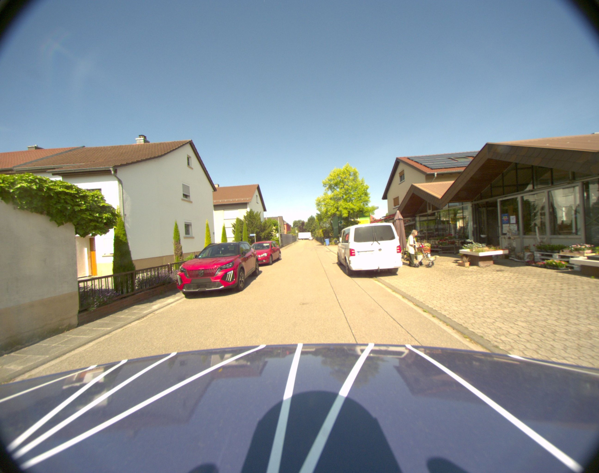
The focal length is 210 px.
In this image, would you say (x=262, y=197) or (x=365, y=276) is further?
(x=262, y=197)

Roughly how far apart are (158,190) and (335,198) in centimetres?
2666

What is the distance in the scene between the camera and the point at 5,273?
10.6 feet

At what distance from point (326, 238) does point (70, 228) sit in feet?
122

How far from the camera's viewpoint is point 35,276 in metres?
3.57

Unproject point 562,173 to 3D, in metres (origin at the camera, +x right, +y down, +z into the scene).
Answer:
(7.03, -1.75, 5.65)

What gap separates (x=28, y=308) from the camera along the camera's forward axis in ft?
11.4

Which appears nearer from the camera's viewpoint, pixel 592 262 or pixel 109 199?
pixel 592 262

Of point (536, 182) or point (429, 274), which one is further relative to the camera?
point (536, 182)

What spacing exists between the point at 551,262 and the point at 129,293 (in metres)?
12.9

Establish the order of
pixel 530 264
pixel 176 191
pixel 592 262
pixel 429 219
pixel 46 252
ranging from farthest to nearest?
1. pixel 429 219
2. pixel 176 191
3. pixel 530 264
4. pixel 592 262
5. pixel 46 252

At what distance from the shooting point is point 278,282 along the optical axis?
8.06 meters

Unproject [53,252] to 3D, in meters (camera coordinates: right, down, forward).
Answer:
(-4.51, 0.24, 3.84)

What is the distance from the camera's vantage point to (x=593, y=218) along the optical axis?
20.9 feet

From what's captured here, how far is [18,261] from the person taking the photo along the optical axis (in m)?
3.38

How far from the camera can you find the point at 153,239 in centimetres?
1187

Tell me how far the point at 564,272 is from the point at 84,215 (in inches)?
484

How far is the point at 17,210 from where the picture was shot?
3283 millimetres

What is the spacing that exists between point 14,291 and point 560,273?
1255 centimetres

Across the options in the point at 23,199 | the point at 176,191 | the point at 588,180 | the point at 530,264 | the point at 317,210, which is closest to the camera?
the point at 23,199

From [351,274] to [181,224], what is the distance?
41.2ft

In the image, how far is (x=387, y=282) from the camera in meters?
7.21

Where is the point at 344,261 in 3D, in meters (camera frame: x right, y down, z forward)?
(1.76, 0.91, 8.48)
